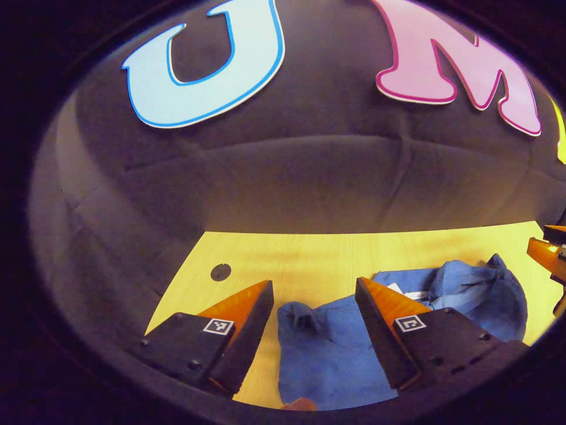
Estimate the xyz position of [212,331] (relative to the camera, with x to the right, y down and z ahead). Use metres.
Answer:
(-0.035, 0.061, 0.067)

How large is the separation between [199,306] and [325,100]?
457 millimetres

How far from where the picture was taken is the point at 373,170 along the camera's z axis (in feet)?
0.77

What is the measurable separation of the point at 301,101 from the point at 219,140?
13.5 centimetres

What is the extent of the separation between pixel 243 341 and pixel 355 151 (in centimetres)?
24.8

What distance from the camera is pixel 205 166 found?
0.30 metres

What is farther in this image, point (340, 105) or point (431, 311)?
point (340, 105)

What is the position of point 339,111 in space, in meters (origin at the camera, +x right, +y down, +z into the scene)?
(0.062, -0.136, 0.184)

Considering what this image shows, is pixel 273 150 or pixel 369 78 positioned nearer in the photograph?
pixel 369 78

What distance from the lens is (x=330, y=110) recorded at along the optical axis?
0.19 metres

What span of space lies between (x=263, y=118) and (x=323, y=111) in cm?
7.7

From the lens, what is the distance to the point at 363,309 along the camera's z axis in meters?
0.11

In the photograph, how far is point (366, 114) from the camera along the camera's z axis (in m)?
0.18

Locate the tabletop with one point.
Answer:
[311, 259]

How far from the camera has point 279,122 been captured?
0.21 meters

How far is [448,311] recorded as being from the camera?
0.06m

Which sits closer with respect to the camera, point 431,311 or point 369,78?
point 431,311

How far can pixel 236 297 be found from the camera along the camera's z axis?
0.372 ft
